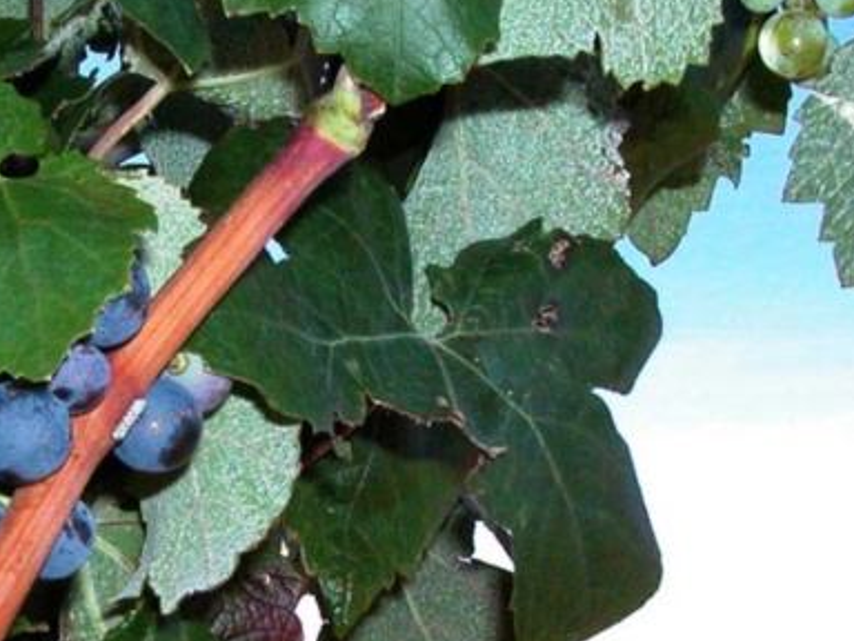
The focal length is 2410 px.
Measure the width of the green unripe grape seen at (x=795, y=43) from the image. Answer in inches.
0.5 in.
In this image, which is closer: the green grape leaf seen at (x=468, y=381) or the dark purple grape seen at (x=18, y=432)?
The dark purple grape.
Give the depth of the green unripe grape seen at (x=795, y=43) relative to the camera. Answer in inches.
17.4 in.
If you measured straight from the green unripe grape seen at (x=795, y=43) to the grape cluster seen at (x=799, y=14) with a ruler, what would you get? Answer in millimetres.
6 mm.
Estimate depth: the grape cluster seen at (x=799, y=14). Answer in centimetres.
44.3 cm.
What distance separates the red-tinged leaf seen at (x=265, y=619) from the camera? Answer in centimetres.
43.2 cm.
